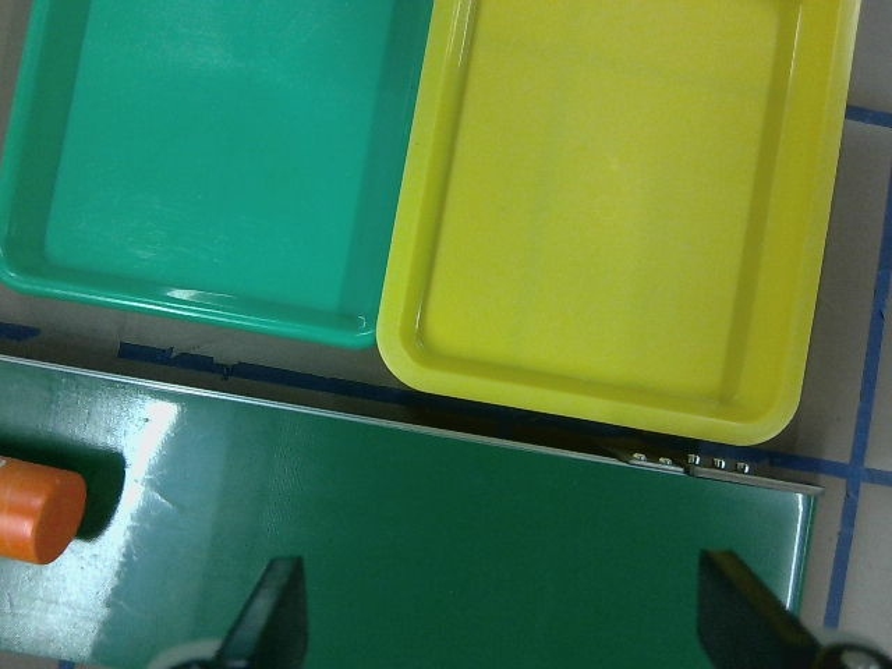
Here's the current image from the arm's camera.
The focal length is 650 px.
Q: Would the plain orange cylinder at (42, 498) remain out ahead of the end effector after it moves 20 centimetres forward?
Options: Yes | No
A: No
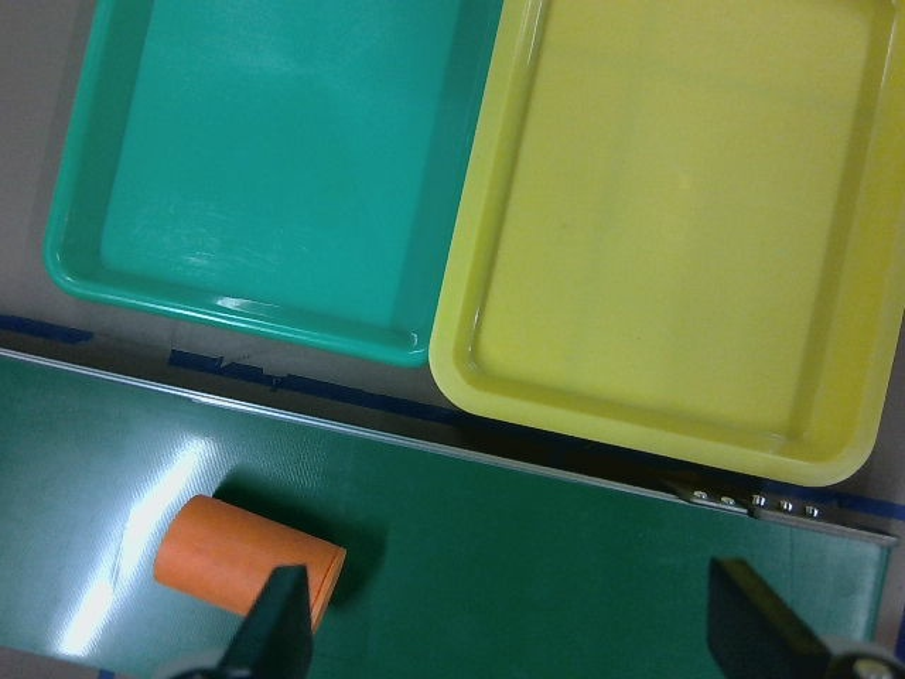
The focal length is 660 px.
Q: Would the plain orange cylinder at (218, 555) remain out ahead of the end effector after it moves 31 centimetres forward?
Options: Yes | No
A: No
